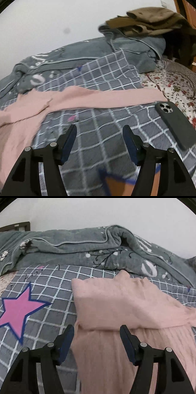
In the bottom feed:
the grey blanket located at 68,247 depth: 32.1 cm.
depth reading for point 168,278: 35.7 cm.
farther from lens, the pink star located at 18,309 or the grid sheet located at 50,282: The grid sheet.
